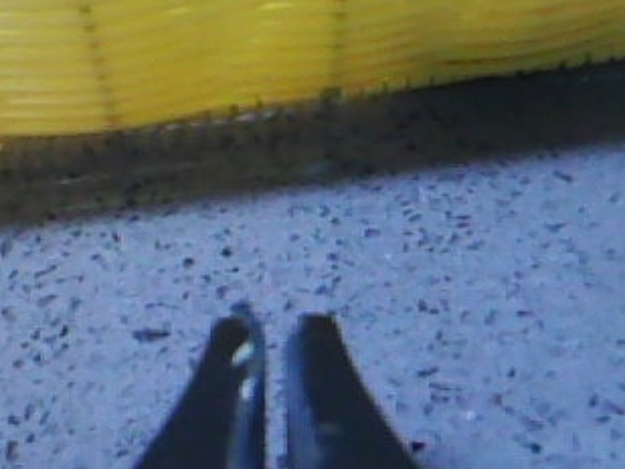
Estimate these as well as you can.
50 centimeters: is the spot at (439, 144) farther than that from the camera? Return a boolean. false
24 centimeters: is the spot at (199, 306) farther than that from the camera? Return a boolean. false
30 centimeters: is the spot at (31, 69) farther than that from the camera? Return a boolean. false
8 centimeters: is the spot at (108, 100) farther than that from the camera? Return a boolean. true
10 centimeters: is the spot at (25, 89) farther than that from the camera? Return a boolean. true
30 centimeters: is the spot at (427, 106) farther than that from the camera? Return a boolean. false
